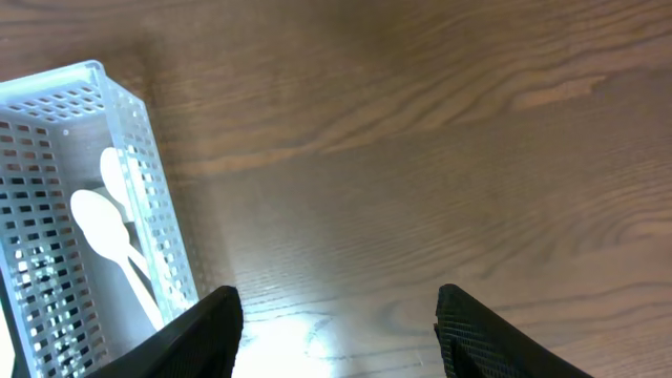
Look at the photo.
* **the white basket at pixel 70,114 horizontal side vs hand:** left
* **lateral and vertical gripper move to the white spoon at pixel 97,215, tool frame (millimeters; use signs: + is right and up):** -248, -102
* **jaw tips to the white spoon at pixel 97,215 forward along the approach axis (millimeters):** 235
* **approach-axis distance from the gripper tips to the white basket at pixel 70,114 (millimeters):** 283
